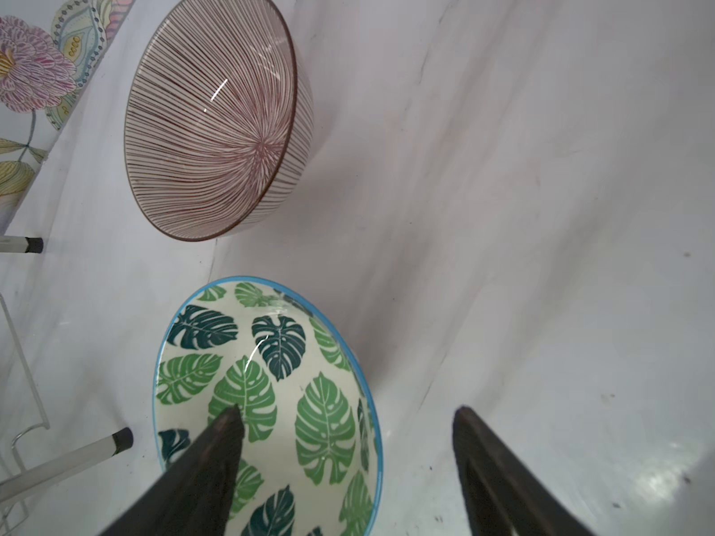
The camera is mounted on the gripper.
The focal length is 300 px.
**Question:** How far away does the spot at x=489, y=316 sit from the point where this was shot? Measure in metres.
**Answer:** 0.144 m

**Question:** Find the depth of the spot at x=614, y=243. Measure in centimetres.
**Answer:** 12.7 cm

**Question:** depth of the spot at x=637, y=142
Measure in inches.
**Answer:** 4.9 in

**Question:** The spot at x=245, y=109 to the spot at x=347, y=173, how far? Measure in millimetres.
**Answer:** 76 mm

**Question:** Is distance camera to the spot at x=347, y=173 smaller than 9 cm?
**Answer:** no

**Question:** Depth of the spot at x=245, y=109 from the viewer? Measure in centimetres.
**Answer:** 17.8 cm

